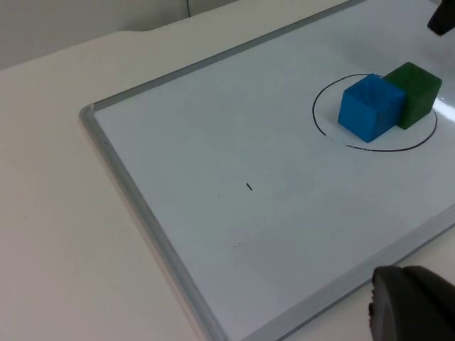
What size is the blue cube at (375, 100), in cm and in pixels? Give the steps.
Physical size ~ 6.8 cm
Opposite edges: (354, 133), (387, 82)
Size in pixels = sqrt((387 - 354)**2 + (133 - 82)**2) = 61 px
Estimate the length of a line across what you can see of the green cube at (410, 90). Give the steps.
Physical size ~ 6.5 cm
Opposite edges: (397, 69), (426, 113)
Size in pixels = sqrt((426 - 397)**2 + (113 - 69)**2) = 53 px
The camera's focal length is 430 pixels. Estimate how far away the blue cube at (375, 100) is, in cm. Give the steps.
Distance = focal length * physical size / size in pixels = 430 * 6.8 / 61 = 47.9 cm
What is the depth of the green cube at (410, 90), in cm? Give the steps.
Distance = focal length * physical size / size in pixels = 430 * 6.5 / 53 = 52.7 cm
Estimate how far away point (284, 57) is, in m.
0.641
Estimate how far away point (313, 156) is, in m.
0.511
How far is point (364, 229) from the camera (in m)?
0.443
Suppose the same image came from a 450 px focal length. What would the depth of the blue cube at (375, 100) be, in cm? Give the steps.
Distance = focal length * physical size / size in pixels = 450 * 6.8 / 61 = 50.2 cm
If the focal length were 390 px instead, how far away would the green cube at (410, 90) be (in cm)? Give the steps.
Distance = focal length * physical size / size in pixels = 390 * 6.5 / 53 = 47.8 cm
